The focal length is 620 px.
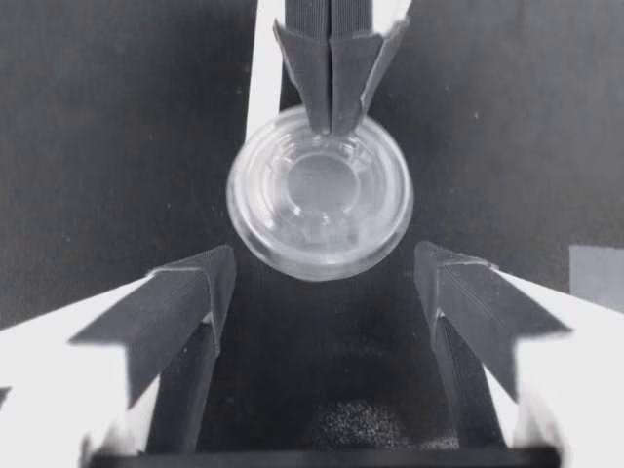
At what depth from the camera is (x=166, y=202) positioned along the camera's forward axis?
18.1 cm

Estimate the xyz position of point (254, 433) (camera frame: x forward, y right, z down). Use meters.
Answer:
(0.171, -0.021, 0.056)

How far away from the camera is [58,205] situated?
0.178 m

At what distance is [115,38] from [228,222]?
68mm

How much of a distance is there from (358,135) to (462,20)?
0.056 m

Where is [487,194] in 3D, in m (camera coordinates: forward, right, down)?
(0.190, 0.048, -0.011)

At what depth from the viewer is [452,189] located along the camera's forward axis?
19.0cm

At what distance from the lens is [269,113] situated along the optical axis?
0.189 meters

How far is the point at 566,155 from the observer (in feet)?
0.641

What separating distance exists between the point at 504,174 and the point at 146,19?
0.121 meters

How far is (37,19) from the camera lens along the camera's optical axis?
190 millimetres

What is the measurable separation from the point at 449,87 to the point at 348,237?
6.1 centimetres

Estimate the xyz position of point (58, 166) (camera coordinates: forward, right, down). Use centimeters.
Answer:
(18.1, -7.9, -1.9)

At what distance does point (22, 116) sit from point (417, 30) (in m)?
0.124

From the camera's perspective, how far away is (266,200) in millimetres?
177

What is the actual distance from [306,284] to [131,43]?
0.092 m

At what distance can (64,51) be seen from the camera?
7.41 inches

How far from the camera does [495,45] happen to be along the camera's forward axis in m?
0.201
